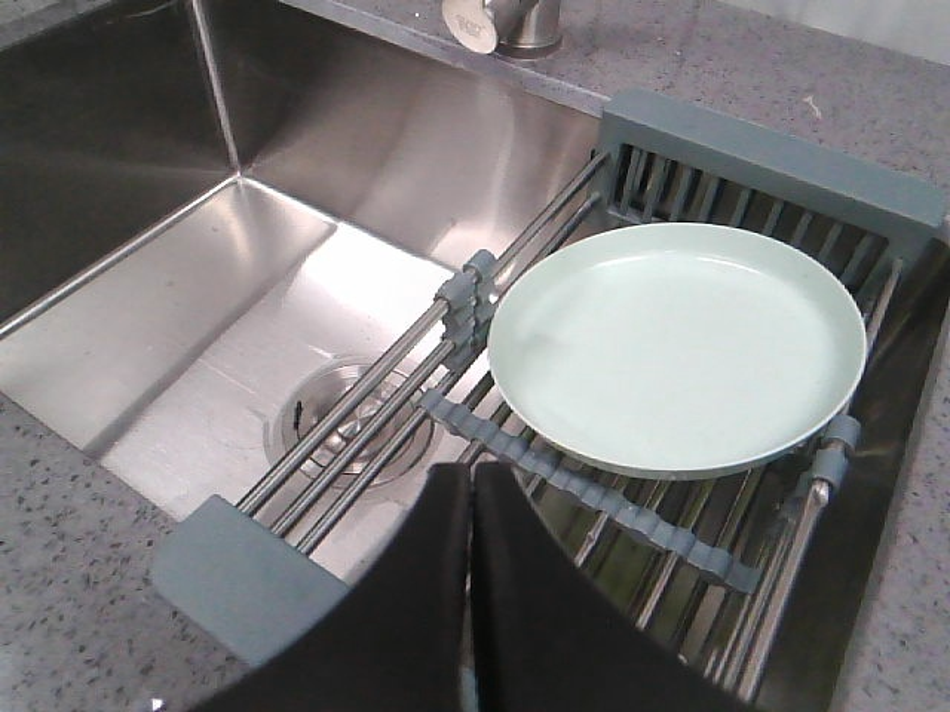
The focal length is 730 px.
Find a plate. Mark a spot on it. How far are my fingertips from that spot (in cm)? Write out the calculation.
Where the fingertips would meet: pixel (476, 519), depth: about 12.0 cm
Plate: pixel (674, 349), depth: about 39.7 cm
Ahead = object depth - fingertip depth = 39.7 - 12.0 = 27.7 cm
Right of the fingertips: about 10.8 cm
Down from the fingertips: about -2.4 cm
Straight-line distance = sqrt(ahead^2 + right^2 + down^2) = sqrt(27.7^2 + 10.8^2 + (-2.4)^2) = 29.8 cm
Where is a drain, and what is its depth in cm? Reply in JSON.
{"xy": [312, 401], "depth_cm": 56.4}
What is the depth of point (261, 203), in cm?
71.7
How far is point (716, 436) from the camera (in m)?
0.345
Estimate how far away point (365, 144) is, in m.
0.617
